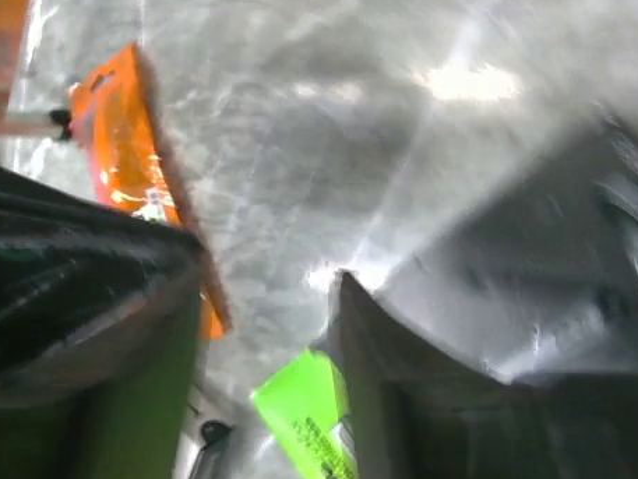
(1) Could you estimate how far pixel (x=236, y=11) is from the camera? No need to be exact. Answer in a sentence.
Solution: The camera is 281mm from pixel (x=236, y=11).
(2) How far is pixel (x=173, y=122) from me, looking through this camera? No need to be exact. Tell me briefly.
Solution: Somewhere near 316mm.
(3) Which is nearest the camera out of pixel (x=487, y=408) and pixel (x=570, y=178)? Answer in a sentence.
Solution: It's pixel (x=487, y=408).
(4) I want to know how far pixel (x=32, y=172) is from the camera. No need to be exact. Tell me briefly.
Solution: Looks like 398mm.
